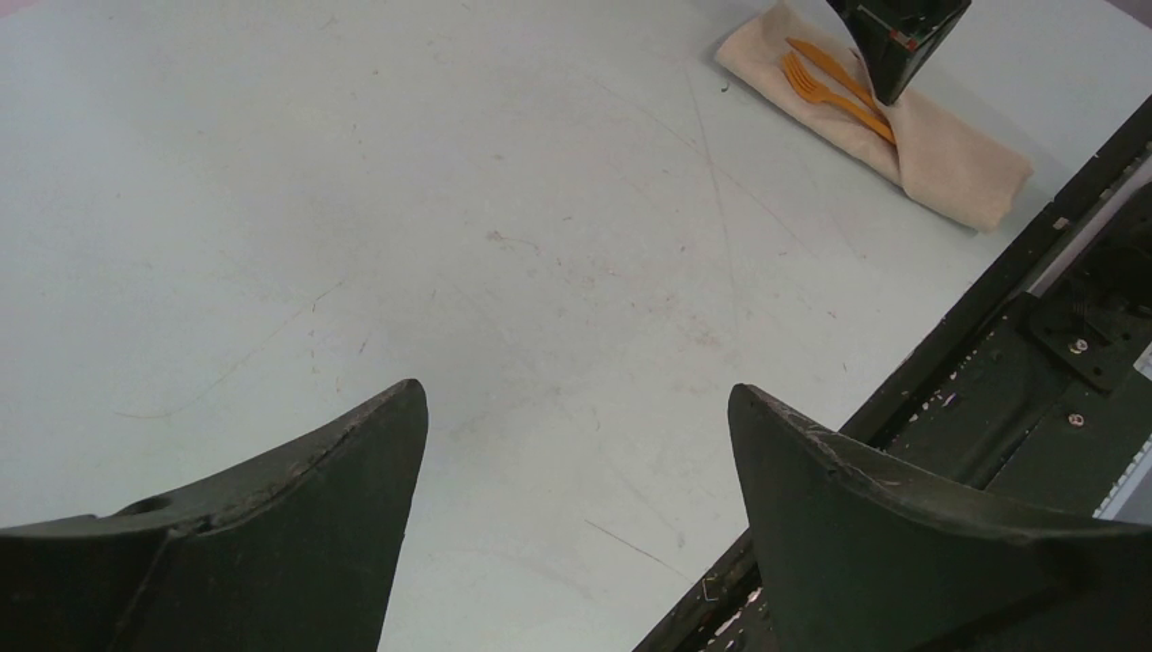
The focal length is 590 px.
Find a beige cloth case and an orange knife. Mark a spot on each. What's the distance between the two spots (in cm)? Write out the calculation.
Beige cloth case: pixel (954, 169), depth ≈ 44.8 cm
Orange knife: pixel (806, 48), depth ≈ 48.8 cm
Difference across the image ≈ 15.0 cm
Depth difference = 48.8 - 44.8 = 4.0 cm
Distance = sqrt(difference across the image^2 + depth difference^2) = sqrt(15.0^2 + 4.0^2) = 15.5 cm
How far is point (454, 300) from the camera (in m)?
0.416
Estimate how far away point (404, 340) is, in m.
0.404
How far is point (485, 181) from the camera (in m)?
0.453
